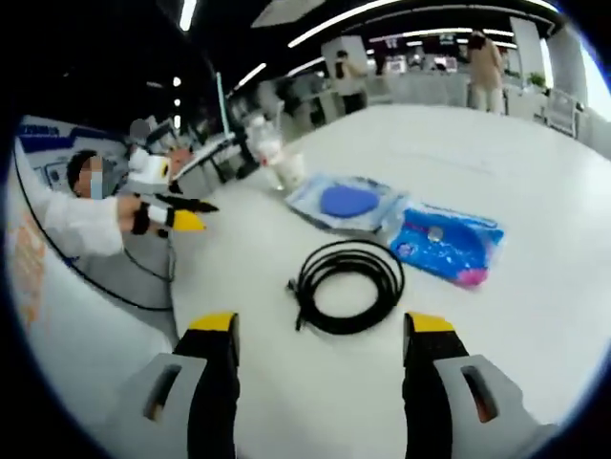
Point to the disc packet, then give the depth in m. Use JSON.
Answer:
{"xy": [348, 204], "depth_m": 0.320}

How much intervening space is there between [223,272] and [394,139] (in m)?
0.534

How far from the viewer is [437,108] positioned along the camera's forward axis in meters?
0.679

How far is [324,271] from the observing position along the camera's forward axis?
0.246 meters

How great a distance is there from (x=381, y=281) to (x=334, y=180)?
243mm

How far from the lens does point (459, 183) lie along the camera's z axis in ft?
0.934

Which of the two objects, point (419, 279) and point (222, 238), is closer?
point (419, 279)

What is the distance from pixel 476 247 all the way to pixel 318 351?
0.203 m

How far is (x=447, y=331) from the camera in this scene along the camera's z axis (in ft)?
0.239

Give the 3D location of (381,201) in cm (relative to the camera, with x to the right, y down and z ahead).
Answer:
(10.1, -3.5, 30.2)

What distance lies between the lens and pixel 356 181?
36.7cm

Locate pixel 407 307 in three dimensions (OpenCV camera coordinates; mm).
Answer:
(91, 84, 177)

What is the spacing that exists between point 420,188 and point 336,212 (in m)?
0.152

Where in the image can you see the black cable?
(346,285)

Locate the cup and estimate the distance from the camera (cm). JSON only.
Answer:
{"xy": [290, 170], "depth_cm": 38.2}

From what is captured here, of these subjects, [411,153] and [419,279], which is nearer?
[419,279]

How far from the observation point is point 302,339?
0.187 meters

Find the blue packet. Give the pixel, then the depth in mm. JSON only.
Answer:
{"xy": [448, 244], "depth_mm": 200}

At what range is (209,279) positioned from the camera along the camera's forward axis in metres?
0.307

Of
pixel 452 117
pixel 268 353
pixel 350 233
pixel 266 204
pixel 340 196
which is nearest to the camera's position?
pixel 268 353

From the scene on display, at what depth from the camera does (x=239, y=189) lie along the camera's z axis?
582 mm
